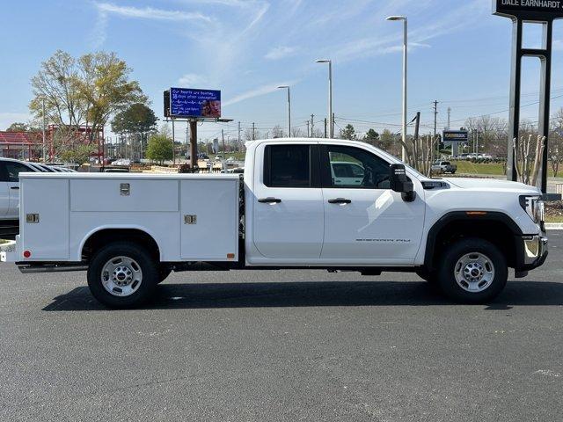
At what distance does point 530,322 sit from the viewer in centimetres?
630

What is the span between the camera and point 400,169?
6.57m

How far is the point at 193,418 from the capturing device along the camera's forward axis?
392 cm

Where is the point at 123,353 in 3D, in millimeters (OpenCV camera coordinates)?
(-1452, 1314, 5258)

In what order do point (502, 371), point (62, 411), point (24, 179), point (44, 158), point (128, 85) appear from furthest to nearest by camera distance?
1. point (128, 85)
2. point (44, 158)
3. point (24, 179)
4. point (502, 371)
5. point (62, 411)

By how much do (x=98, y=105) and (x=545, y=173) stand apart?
51760mm

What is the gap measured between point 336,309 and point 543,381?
2.69 metres

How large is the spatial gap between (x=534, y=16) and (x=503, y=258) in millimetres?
16200

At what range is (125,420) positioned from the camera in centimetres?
389

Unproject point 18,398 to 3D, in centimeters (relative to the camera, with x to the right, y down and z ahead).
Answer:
(-196, 140, 425)

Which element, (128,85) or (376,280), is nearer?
(376,280)

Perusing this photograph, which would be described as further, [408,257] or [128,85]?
[128,85]

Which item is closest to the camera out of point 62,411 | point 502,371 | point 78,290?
point 62,411

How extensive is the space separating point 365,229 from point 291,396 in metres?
2.91

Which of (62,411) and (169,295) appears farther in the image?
(169,295)

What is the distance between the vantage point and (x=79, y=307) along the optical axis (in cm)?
702

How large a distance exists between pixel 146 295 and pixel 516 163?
16.0 metres

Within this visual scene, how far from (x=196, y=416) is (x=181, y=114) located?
5777cm

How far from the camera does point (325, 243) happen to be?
6.79 metres

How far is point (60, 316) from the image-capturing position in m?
6.61

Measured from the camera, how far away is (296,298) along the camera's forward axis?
24.5 ft

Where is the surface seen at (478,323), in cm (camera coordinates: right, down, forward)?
(213, 123, 620)

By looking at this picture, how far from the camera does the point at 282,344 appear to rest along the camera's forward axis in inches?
218
